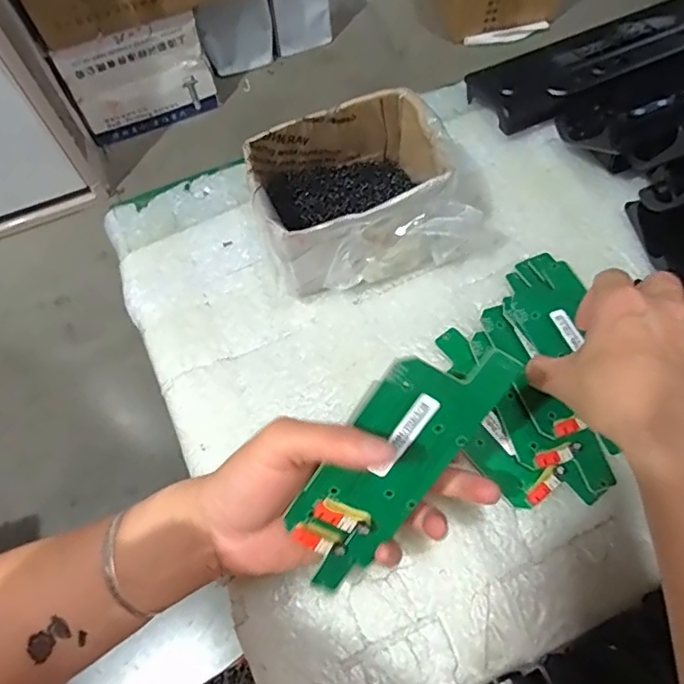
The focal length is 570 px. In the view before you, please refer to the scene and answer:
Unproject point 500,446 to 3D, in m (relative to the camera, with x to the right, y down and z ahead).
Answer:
(0.099, 0.066, 0.354)

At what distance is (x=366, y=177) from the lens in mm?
422

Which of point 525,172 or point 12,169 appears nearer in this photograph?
point 525,172

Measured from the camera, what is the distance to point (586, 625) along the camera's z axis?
0.315 m

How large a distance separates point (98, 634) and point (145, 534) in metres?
0.060

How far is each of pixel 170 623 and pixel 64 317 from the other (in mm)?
713

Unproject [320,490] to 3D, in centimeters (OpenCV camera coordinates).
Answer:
(-1.1, 7.4, 28.3)

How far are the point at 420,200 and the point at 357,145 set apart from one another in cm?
8.7

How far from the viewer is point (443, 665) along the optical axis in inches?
12.25

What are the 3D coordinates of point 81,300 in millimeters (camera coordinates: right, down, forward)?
(-611, -96, 1325)

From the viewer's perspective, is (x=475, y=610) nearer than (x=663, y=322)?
No

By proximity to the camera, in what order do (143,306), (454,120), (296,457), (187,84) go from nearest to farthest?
1. (296,457)
2. (143,306)
3. (454,120)
4. (187,84)

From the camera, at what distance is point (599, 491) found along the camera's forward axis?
340 millimetres

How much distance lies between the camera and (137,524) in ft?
0.952

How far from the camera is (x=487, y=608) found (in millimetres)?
321

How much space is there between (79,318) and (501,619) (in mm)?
1239

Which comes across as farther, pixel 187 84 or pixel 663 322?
pixel 187 84

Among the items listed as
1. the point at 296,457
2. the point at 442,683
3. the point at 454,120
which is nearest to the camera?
the point at 296,457

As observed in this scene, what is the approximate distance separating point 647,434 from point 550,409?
4.67 inches

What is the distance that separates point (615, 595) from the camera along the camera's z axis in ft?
1.051

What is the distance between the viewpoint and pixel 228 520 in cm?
27.6

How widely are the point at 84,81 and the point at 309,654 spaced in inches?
57.26

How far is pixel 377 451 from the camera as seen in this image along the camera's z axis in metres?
0.249
